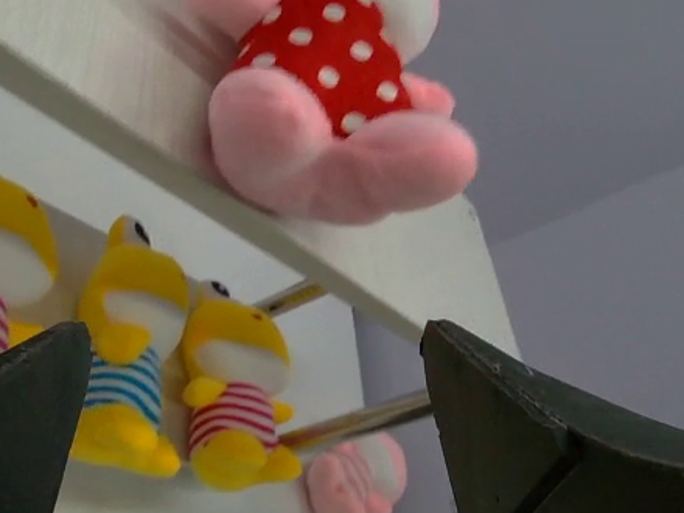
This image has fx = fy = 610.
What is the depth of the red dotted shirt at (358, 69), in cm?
22.9
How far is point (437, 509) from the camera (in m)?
0.886
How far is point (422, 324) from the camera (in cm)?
34.4
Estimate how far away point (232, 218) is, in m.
0.246
